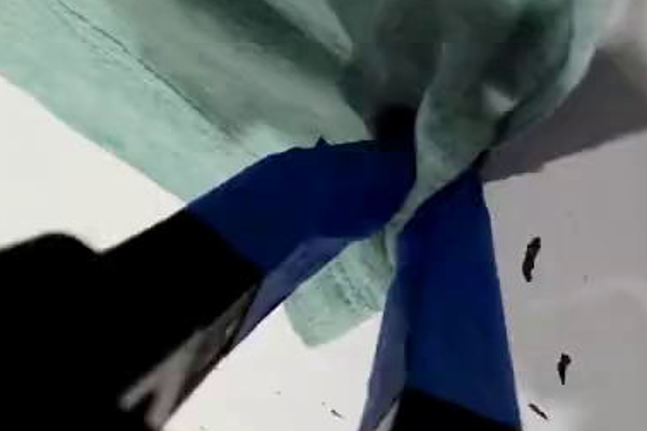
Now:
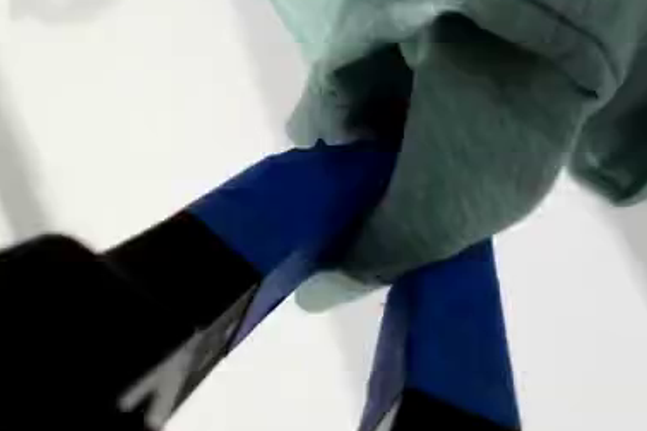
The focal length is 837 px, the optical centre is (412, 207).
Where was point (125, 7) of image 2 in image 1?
out of view
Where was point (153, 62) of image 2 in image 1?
out of view
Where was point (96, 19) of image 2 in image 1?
out of view
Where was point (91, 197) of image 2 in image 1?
out of view
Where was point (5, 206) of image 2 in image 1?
out of view
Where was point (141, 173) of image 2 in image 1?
out of view
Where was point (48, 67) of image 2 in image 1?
out of view
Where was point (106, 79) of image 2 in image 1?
out of view
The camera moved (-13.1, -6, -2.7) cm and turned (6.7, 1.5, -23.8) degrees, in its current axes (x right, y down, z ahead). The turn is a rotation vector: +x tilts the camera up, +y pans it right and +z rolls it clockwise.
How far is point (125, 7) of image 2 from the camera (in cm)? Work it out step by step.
In image 1: out of view, so can't triangulate
Estimated depth ≈ 23.8 cm
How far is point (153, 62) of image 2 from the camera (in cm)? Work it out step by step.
In image 1: out of view, so can't triangulate
Estimated depth ≈ 24.3 cm
